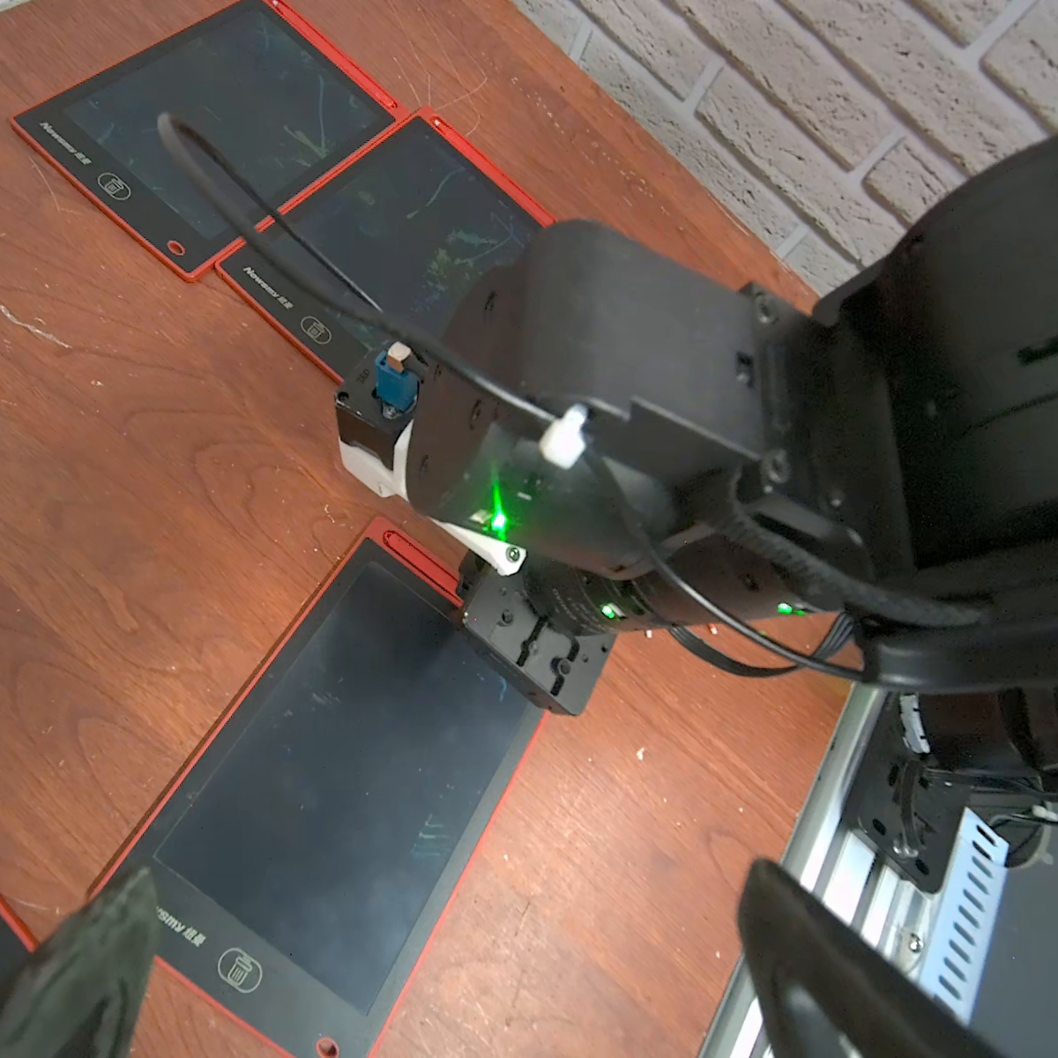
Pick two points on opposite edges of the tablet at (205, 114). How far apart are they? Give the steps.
Physical size ≈ 13.4 cm
Endpoints: (153, 47), (274, 202)
Size in pixels = sqrt((274 - 153)^2 + (202 - 47)^2) = 197 px
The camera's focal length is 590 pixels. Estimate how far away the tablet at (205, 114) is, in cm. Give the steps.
Distance = focal length * physical size / size in pixels = 590 * 13.4 / 197 = 40.1 cm
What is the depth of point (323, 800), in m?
0.295
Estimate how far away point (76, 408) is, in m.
0.319
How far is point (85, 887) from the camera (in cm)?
26.1
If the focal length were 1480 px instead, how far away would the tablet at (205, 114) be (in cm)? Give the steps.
Distance = focal length * physical size / size in pixels = 1480 * 13.4 / 197 = 100.7 cm
